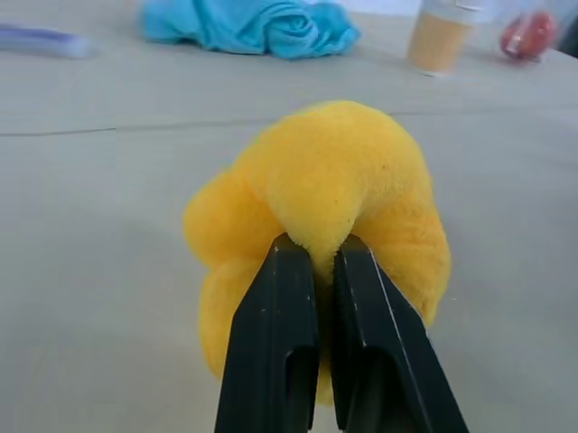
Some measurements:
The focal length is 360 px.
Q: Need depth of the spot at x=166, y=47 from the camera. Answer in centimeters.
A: 38.9 centimeters
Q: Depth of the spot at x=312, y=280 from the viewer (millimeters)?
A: 69 millimeters
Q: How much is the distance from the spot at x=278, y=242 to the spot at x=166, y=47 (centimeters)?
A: 38.4 centimeters
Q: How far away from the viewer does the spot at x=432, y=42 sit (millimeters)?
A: 441 millimeters
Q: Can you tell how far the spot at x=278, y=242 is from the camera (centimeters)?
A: 8.3 centimeters
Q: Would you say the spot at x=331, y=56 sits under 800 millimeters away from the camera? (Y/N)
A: Y
